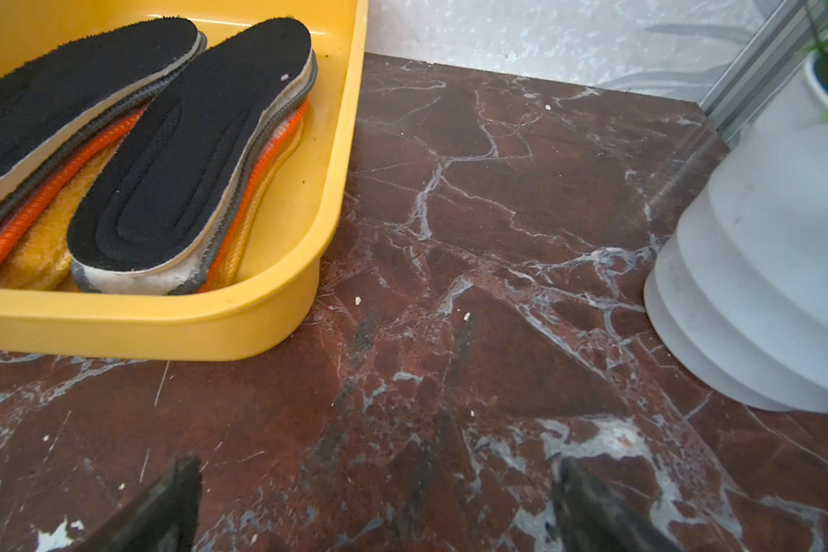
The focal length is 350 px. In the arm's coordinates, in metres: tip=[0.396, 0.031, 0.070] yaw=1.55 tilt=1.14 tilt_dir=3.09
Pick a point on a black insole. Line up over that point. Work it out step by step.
Black insole: pixel (148, 207)
Going straight down, the gripper lands at: (363, 504)
Gap right in the image ≈ -0.110 m
Gap up in the image ≈ 0.110 m
Image right, in the arm's axes = (cos(yaw), sin(yaw)) = (cos(1.55), sin(1.55)) = (0.021, 1.000)
Image up, in the arm's axes = (-sin(yaw), cos(yaw)) = (-1.000, 0.021)
Move = gap right × image right + gap up × image up = -0.110 × (0.021, 1.000) + 0.110 × (-1.000, 0.021) = (-0.112, -0.108) m
Goal = tip + move = (0.396, 0.031) + (-0.112, -0.108) = (0.284, -0.077) m
Length of the move = √((-0.112)² + (-0.108)²) = 0.156 m
Already lined up (within 0.02 m)? 0.156 ≥ 0.02, so no
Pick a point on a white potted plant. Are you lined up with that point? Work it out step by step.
White potted plant: pixel (763, 289)
Going straight down, the gripper lands at: (363, 504)
Gap right in the image ≈ 0.156 m
Gap up in the image ≈ 0.064 m
Image right, in the arm's axes = (cos(yaw), sin(yaw)) = (cos(1.55), sin(1.55)) = (0.021, 1.000)
Image up, in the arm's axes = (-sin(yaw), cos(yaw)) = (-1.000, 0.021)
Move = gap right × image right + gap up × image up = 0.156 × (0.021, 1.000) + 0.064 × (-1.000, 0.021) = (-0.061, 0.157) m
Goal = tip + move = (0.396, 0.031) + (-0.061, 0.157) = (0.335, 0.188) m
Length of the move = √((-0.061)² + 0.157²) = 0.168 m
Lined up (within 0.02 m)? 0.168 ≥ 0.02, so no
